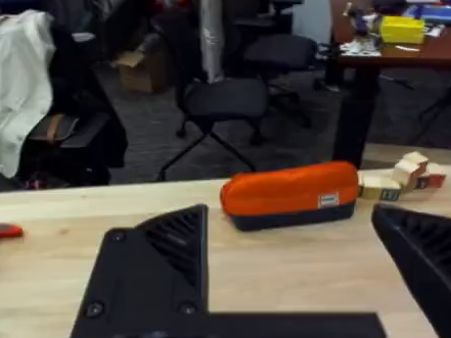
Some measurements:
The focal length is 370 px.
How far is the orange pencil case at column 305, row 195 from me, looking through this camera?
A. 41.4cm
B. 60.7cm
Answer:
B
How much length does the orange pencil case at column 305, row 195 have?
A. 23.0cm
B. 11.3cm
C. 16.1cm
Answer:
A
